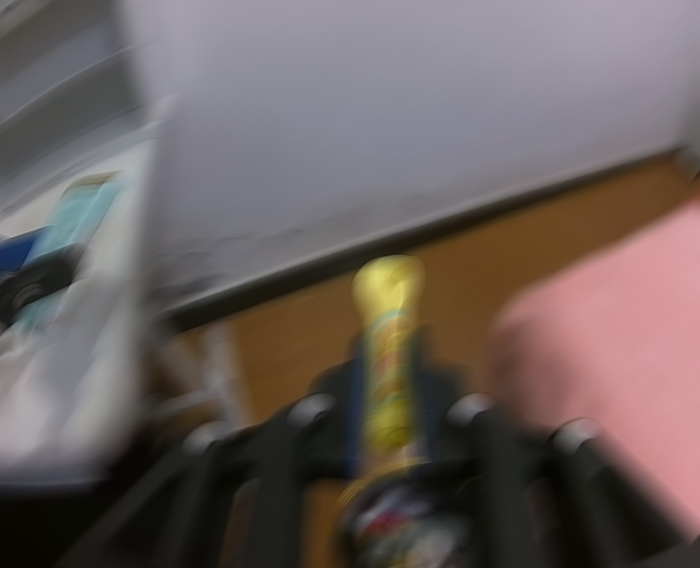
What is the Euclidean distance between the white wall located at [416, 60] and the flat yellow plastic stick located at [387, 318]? ~73 cm
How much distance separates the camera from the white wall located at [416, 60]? ~63 cm
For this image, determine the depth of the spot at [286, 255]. ~91 cm
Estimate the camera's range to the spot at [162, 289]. ~82 cm
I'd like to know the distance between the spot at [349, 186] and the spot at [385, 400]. ~78 cm
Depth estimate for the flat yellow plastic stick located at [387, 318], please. ~12 cm
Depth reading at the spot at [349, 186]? ~83 cm
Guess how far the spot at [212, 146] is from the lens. ~62 cm
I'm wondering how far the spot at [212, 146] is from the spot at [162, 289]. ~42 cm
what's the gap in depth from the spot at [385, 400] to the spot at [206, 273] ~74 cm
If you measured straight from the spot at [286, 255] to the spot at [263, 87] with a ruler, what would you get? ~45 cm
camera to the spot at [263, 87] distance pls ~57 cm
